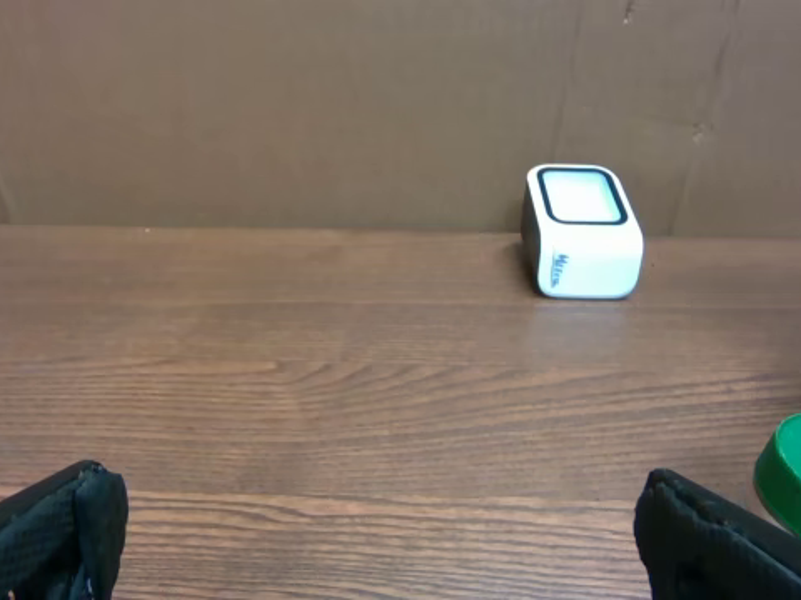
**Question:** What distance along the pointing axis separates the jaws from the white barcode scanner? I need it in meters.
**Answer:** Roughly 0.379 meters ahead of the tips.

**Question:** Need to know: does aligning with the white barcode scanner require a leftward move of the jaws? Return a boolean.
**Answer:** False

